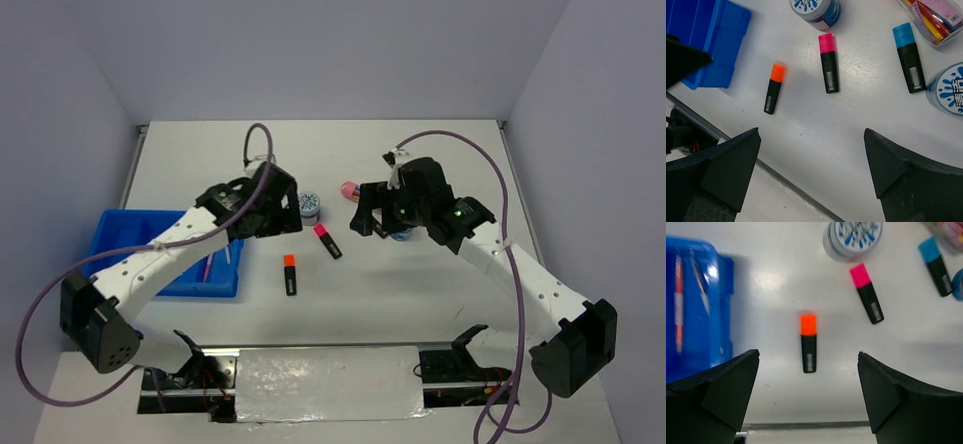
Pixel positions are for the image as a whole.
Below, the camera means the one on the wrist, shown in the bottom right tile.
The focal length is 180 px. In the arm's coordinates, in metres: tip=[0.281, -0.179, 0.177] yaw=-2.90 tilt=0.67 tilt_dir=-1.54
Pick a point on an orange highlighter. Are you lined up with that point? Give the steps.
Orange highlighter: at (808, 343)
Where the gripper would land if it went straight down: (795, 322)
Offset right in the image ≈ 0.020 m
Offset up in the image ≈ -0.035 m
Image right, in the arm's axes = (cos(yaw), sin(yaw)) = (cos(-2.90), sin(-2.90)) = (-0.971, -0.239)
Image up, in the arm's axes = (-sin(yaw), cos(yaw)) = (0.239, -0.971)
Move = offset right × image right + offset up × image up = 0.020 × (-0.971, -0.239) + (-0.035) × (0.239, -0.971) = (-0.028, 0.029) m
Goal = tip + move = (0.281, -0.179) + (-0.028, 0.029) = (0.253, -0.150) m
Distance to move = √((-0.028)² + 0.029²) = 0.040 m
Lined up (within 0.02 m)? 0.040 ≥ 0.02, so no
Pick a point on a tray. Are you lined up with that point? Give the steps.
Tray: at (694, 305)
Where the gripper would land if it went straight down: (795, 322)
Offset right in the image ≈ -0.157 m
Offset up in the image ≈ 0.031 m
Image right, in the arm's axes = (cos(yaw), sin(yaw)) = (cos(-2.90), sin(-2.90)) = (-0.971, -0.239)
Image up, in the arm's axes = (-sin(yaw), cos(yaw)) = (0.239, -0.971)
Move = offset right × image right + offset up × image up = -0.157 × (-0.971, -0.239) + 0.031 × (0.239, -0.971) = (0.160, 0.007) m
Goal = tip + move = (0.281, -0.179) + (0.160, 0.007) = (0.441, -0.172) m
Distance to move = √(0.160² + 0.007²) = 0.160 m
Lined up (within 0.02 m)? 0.160 ≥ 0.02, so no
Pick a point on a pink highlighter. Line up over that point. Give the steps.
Pink highlighter: at (866, 292)
Where the gripper would land if it went straight down: (795, 322)
Offset right in the image ≈ 0.116 m
Offset up in the image ≈ 0.051 m
Image right, in the arm's axes = (cos(yaw), sin(yaw)) = (cos(-2.90), sin(-2.90)) = (-0.971, -0.239)
Image up, in the arm's axes = (-sin(yaw), cos(yaw)) = (0.239, -0.971)
Move = offset right × image right + offset up × image up = 0.116 × (-0.971, -0.239) + 0.051 × (0.239, -0.971) = (-0.100, -0.077) m
Goal = tip + move = (0.281, -0.179) + (-0.100, -0.077) = (0.181, -0.256) m
Distance to move = √((-0.100)² + (-0.077)²) = 0.126 m
Lined up before moving (within 0.02 m)? 0.126 ≥ 0.02, so no
